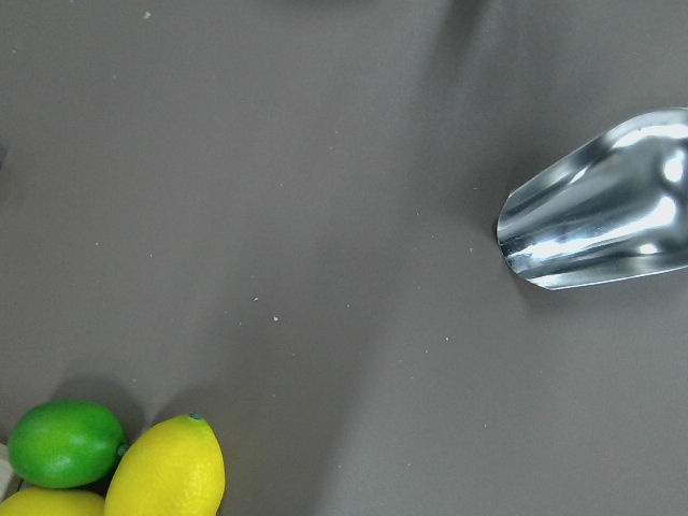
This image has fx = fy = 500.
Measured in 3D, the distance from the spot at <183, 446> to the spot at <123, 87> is 10.2 inches.
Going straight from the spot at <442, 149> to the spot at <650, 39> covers 6.5 inches.
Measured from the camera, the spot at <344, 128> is 13.9 inches away.
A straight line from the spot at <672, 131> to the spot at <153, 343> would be 14.6 inches long.
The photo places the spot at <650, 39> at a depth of 13.6 inches.
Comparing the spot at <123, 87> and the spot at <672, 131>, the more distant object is the spot at <123, 87>.
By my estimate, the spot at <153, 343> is 13.7 inches from the camera.
